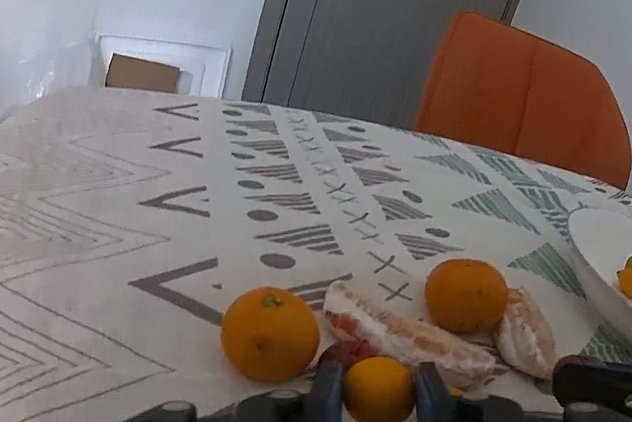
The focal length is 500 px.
the small round orange fruit at x=270, y=336 width, estimated: 37mm
the small round orange fruit at x=270, y=336 distance from viewpoint: 176mm
